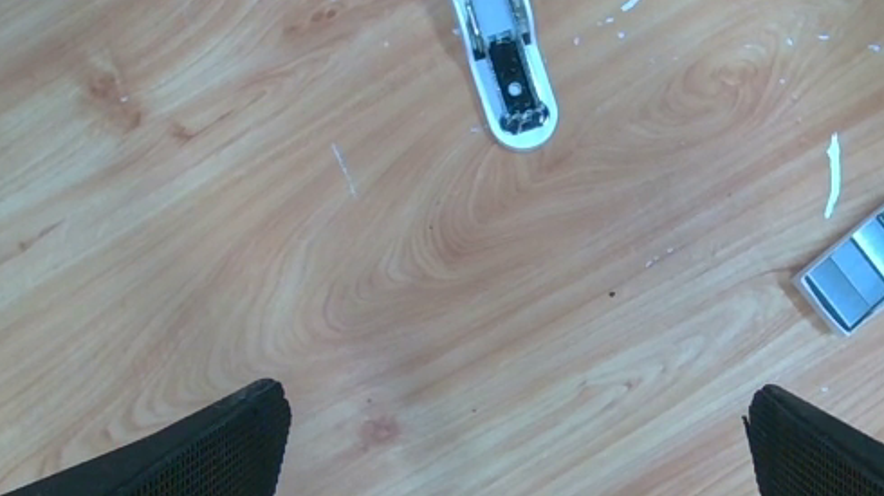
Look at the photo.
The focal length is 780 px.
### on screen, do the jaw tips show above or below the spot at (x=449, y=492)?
Above.

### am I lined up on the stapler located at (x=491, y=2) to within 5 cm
Yes.

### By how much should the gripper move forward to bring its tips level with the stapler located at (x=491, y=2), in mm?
Roughly 186 mm.

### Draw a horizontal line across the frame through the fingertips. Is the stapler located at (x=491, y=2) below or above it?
Above.

